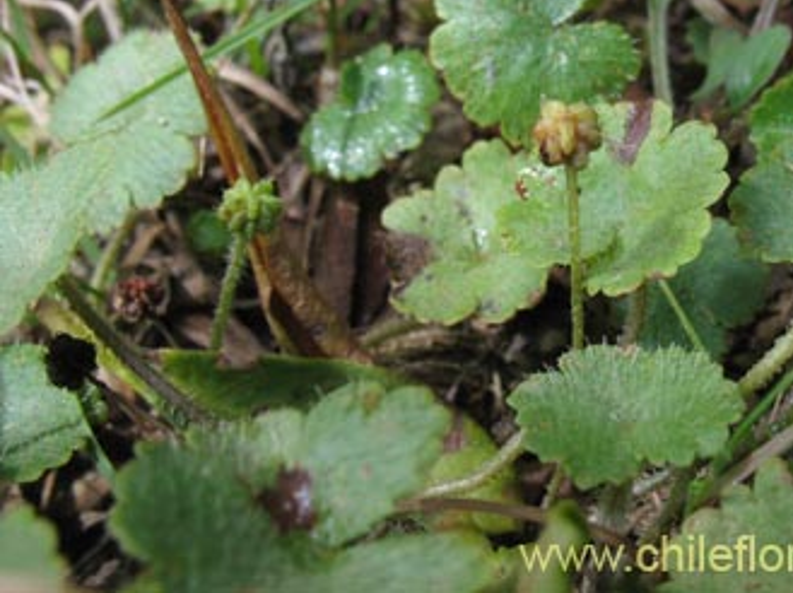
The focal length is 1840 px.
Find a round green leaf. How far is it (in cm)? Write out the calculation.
Position in the image: (625, 411)
Opposite edges: (519, 420), (741, 401)
Size in pixels = sqrt((741 - 519)^2 + (420 - 401)^2) = 223 px
Actual size ≈ 2.0 cm
Distance from the camera = focal length * actual size / size in pixels = 1840 * 2.0 / 223 = 16.5 cm
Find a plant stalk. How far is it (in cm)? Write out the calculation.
Position in the image: (574, 259)
Opposite edges: (570, 162), (579, 348)
Size in pixels = sqrt((579 - 570)^2 + (348 - 162)^2) = 186 px
Actual size ≈ 1.8 cm
Distance from the camera = focal length * actual size / size in pixels = 1840 * 1.8 / 186 = 17.8 cm
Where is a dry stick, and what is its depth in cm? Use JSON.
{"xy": [268, 254], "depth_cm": 19.9}
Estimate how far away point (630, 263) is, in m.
0.180
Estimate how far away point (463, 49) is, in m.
0.205
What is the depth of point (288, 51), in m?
0.238
